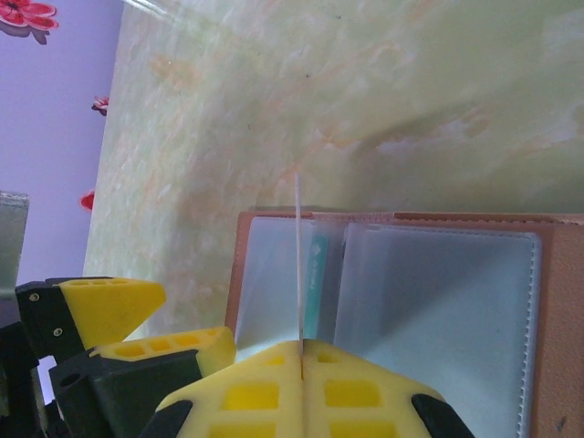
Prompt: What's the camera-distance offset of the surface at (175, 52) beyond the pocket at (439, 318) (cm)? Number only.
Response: 24

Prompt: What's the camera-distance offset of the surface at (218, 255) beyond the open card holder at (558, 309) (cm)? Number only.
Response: 14

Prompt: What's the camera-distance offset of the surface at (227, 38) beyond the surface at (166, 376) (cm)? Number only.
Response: 13

